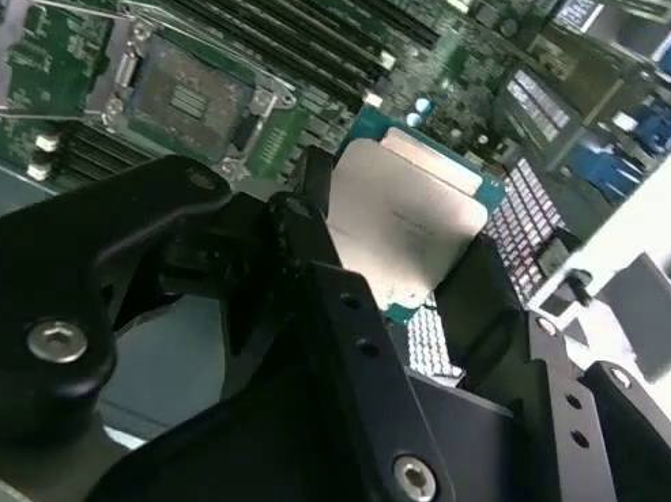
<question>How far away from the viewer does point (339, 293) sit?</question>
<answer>86 millimetres</answer>
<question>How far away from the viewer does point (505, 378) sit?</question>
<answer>106 millimetres</answer>
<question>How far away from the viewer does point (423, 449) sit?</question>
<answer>66 millimetres</answer>
